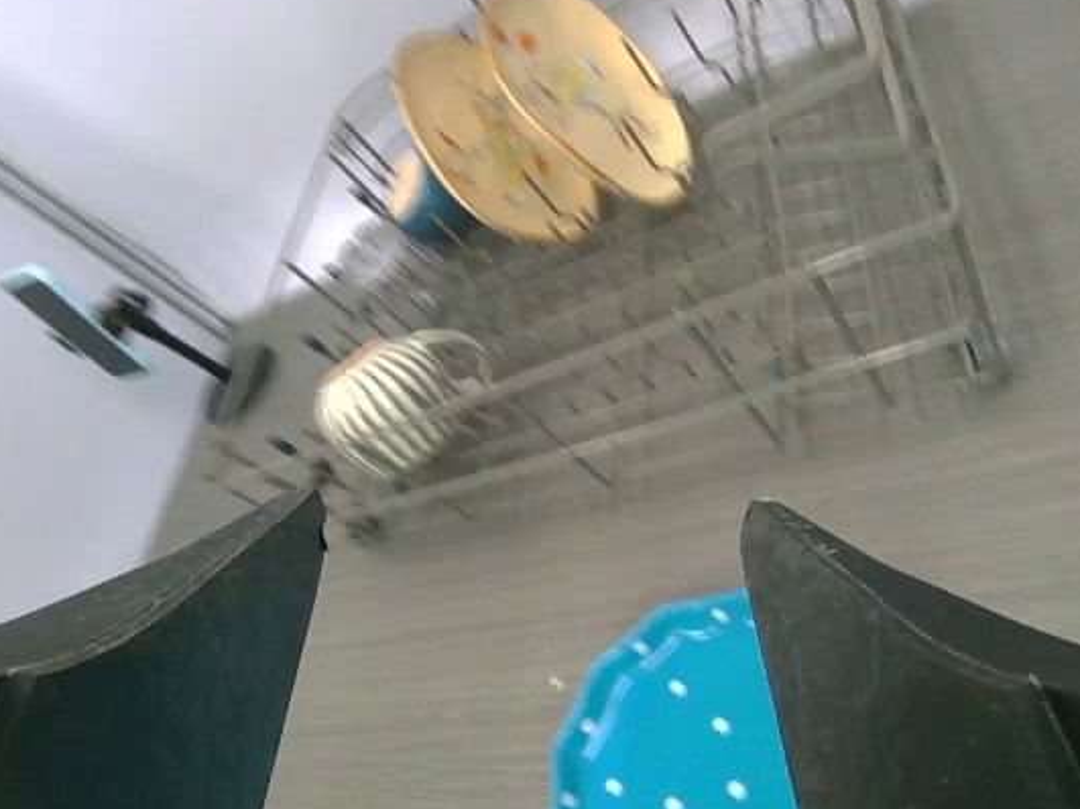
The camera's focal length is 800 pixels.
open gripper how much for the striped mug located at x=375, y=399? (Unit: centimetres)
roughly 12.0 cm
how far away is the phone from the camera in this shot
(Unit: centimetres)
roughly 79.4 cm
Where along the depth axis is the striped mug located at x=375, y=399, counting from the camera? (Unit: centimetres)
roughly 53.5 cm
